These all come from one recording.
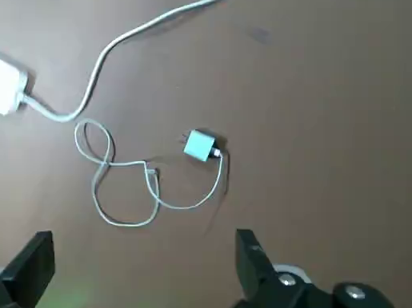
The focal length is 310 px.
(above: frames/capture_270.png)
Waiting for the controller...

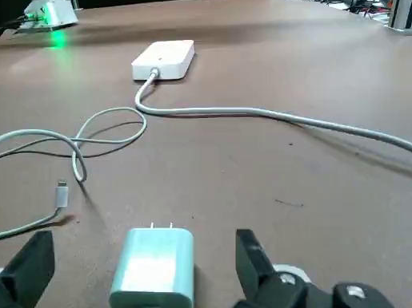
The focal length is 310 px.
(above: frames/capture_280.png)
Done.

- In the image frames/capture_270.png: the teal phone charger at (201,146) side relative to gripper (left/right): Right
